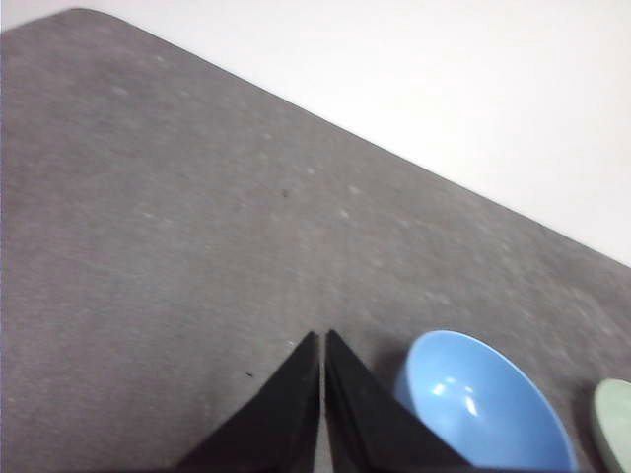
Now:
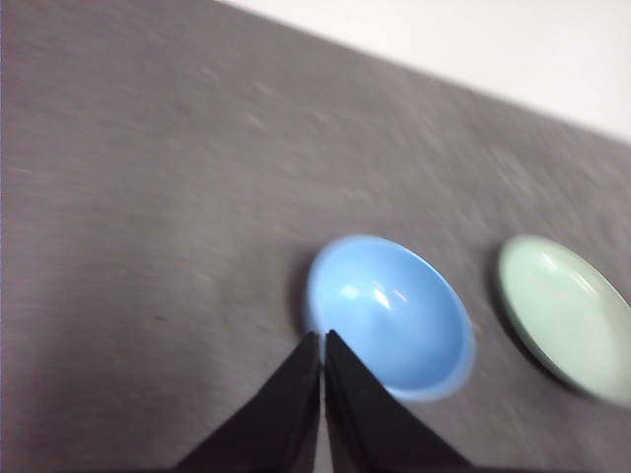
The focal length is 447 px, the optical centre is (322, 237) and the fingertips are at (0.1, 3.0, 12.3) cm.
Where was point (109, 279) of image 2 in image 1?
[207, 324]
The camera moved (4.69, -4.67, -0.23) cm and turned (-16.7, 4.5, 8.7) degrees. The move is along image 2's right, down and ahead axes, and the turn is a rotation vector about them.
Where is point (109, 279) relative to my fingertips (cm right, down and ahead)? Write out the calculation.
Same point in image 1: (207, 324)
Lens distortion: small
Corrected for the turn = (207, 324) rotated by (16.7, -4.5, -8.7) degrees = (176, 213)
Shift in x = 176 − 109 = 67 px
Pixels from centre = 176 − 322 = -146 px
Depth = (focal length × move right − pixels from centre × move ahead) ÷ shift = (447 × 4.69 − (-146) × (-0.23)) ÷ 67 = (2096.43 − 33.58) ÷ 67 = 2062.85 ÷ 67 = 30.8 cm
Right of the camera = (x − centre x) × depth ÷ focal length = (109 − 322) × 30.8 ÷ 447 = -14.7 cm
Down from the camera = (y − centre y) × depth ÷ focal length = (279 − 237) × 30.8 ÷ 447 = 2.9 cm
Offset = (right, down, depth) − fingertips = (-14.7, 2.9, 30.8) − (0.1, 3.0, 12.3) = (-14.8, -0.1, 18.5) cm
Between the fingers? no
